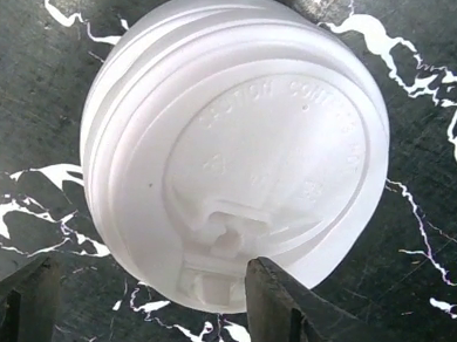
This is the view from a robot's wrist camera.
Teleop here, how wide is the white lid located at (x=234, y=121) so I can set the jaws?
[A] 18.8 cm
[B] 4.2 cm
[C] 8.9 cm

C

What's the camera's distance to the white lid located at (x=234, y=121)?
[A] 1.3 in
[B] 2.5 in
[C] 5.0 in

C

